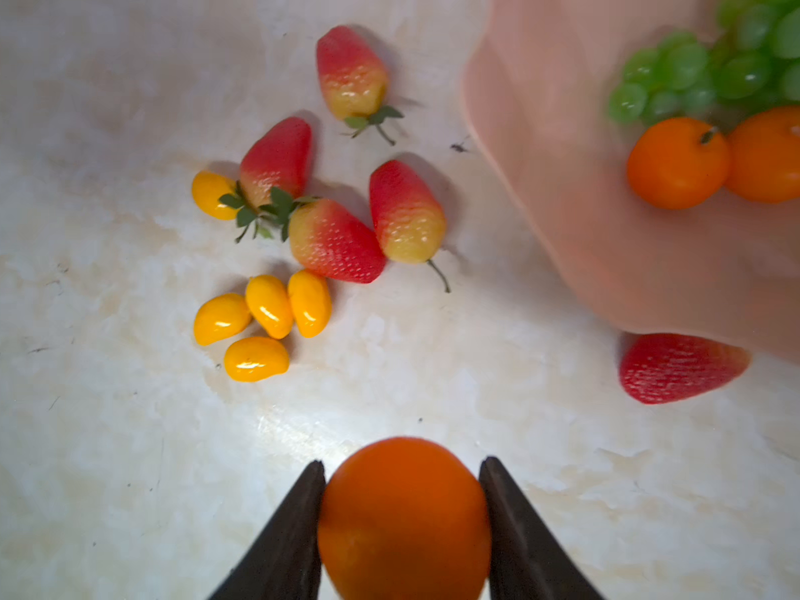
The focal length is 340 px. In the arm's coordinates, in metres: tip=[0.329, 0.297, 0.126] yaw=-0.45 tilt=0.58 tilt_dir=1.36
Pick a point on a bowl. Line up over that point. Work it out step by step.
Bowl: pixel (768, 278)
Spot straight below the gripper: (408, 481)
Offset right in the image ≈ 0.161 m
Offset up in the image ≈ 0.063 m
Image right, in the arm's axes = (cos(yaw), sin(yaw)) = (cos(-0.45), sin(-0.45)) = (0.900, -0.435)
Image up, in the arm's axes = (-sin(yaw), cos(yaw)) = (0.435, 0.900)
Move = offset right × image right + offset up × image up = 0.161 × (0.900, -0.435) + 0.063 × (0.435, 0.900) = (0.172, -0.013) m
Target = tip + move = (0.329, 0.297) + (0.172, -0.013) = (0.501, 0.284) m
Length of the move = √(0.172² + (-0.013)²) = 0.172 m
Lined up to begin with (within 0.02 m)? 0.172 ≥ 0.02, so no
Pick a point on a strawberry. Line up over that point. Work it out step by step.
Strawberry: pixel (672, 367)
Spot straight below the gripper: (408, 481)
Offset right in the image ≈ 0.120 m
Offset up in the image ≈ 0.023 m
Image right, in the arm's axes = (cos(yaw), sin(yaw)) = (cos(-0.45), sin(-0.45)) = (0.900, -0.435)
Image up, in the arm's axes = (-sin(yaw), cos(yaw)) = (0.435, 0.900)
Move = offset right × image right + offset up × image up = 0.120 × (0.900, -0.435) + 0.023 × (0.435, 0.900) = (0.118, -0.032) m
Target = tip + move = (0.329, 0.297) + (0.118, -0.032) = (0.447, 0.265) m
Length of the move = √(0.118² + (-0.032)²) = 0.122 m
Lined up to begin with (within 0.02 m)? 0.122 ≥ 0.02, so no
